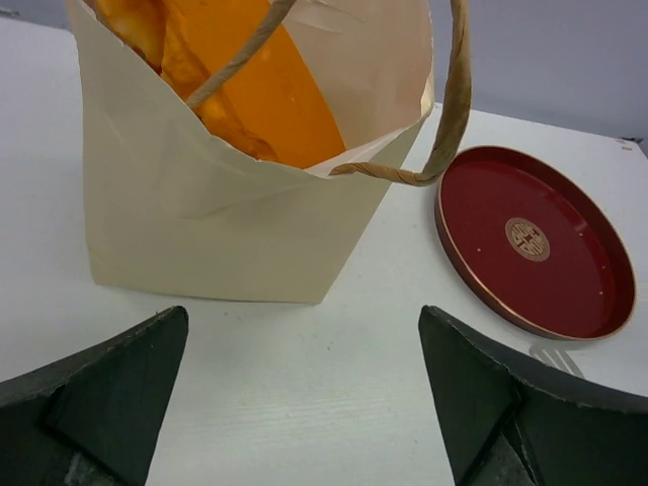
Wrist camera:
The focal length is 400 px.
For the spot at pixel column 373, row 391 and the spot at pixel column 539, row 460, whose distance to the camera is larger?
The spot at pixel column 373, row 391.
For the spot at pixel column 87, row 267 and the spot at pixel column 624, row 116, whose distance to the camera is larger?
The spot at pixel column 624, row 116.
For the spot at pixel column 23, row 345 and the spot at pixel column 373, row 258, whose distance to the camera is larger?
The spot at pixel column 373, row 258.
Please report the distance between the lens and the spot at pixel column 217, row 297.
35.4 cm.
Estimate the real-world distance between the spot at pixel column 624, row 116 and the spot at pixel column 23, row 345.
99.7 cm.
